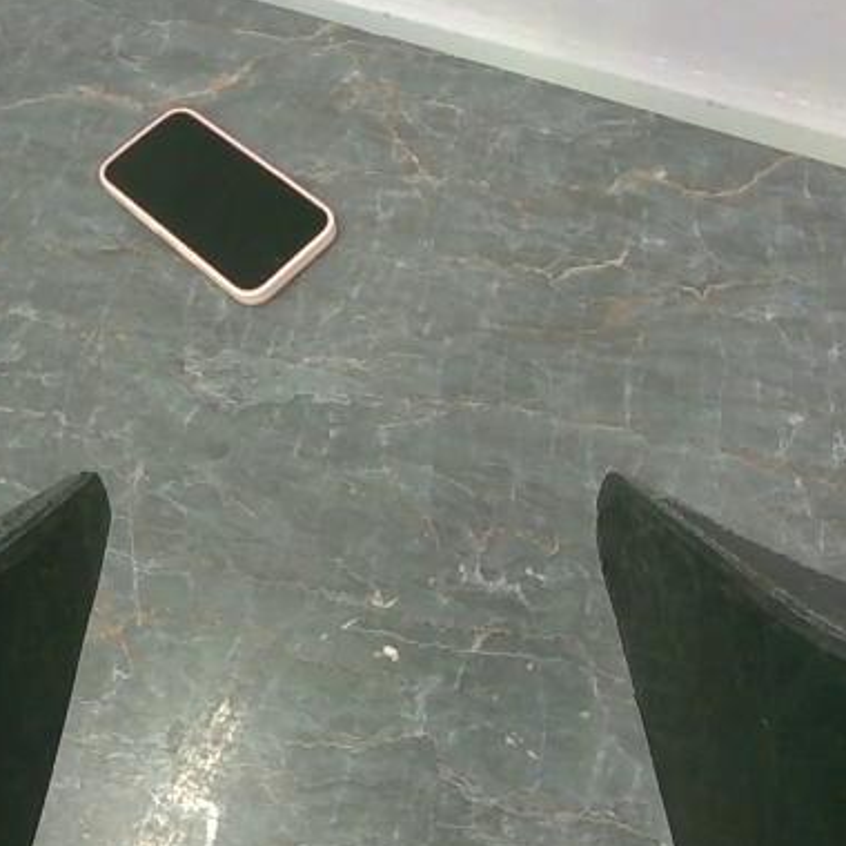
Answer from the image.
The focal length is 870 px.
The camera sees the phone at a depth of fifty-one centimetres.
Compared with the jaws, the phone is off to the left.
